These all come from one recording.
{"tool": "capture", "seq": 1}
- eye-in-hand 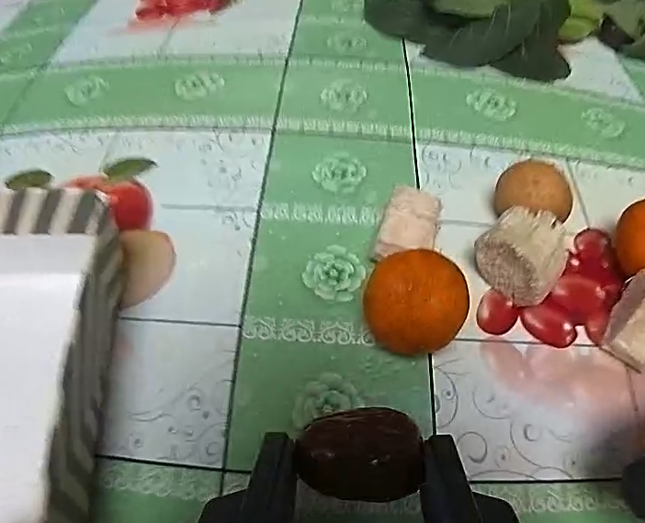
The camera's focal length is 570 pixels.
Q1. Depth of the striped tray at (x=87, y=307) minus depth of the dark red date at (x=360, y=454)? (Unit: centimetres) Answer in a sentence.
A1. The striped tray at (x=87, y=307) sits 3.0 cm further back.

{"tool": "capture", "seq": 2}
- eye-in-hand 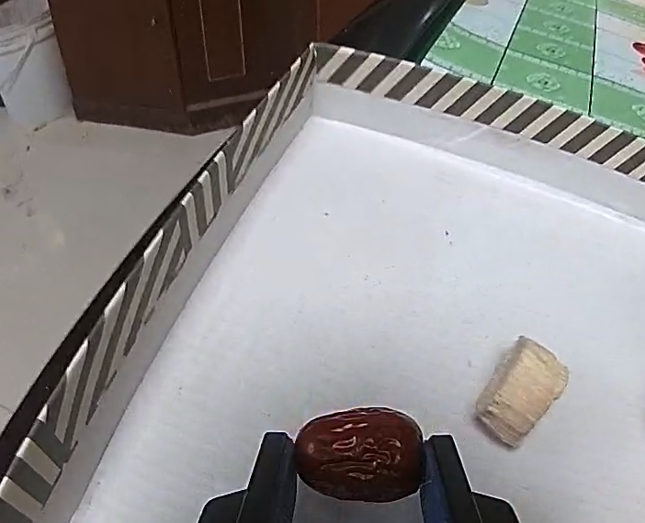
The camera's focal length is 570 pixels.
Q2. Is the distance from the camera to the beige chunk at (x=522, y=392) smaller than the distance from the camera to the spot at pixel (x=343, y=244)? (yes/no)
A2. Yes.

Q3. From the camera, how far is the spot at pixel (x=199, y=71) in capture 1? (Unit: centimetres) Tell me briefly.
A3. 26.1 cm from the camera.

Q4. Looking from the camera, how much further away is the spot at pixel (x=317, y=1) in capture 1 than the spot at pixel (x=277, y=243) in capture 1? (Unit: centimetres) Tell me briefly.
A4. Estimated 12.1 cm.

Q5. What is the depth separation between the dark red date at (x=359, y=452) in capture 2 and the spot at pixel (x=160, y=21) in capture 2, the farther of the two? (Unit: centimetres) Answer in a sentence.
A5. It's 117.0 cm deeper.

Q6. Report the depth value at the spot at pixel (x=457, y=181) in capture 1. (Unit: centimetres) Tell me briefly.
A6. Roughly 21.6 cm.

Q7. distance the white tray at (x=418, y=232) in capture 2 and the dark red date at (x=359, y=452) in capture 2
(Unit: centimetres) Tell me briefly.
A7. About 11.0 cm, straight-line.

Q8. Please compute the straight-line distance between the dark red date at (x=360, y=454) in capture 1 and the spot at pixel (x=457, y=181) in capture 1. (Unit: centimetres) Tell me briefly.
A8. 13.6 cm or so.

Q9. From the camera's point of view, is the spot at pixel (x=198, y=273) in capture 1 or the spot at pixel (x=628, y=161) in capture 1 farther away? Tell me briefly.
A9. The spot at pixel (x=628, y=161) in capture 1.

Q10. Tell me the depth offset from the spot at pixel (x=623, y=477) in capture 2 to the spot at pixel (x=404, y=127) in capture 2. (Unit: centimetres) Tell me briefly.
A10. by 9.0 cm

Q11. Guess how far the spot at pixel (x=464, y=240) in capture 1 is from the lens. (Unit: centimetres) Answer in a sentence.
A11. It's 19.6 cm away.

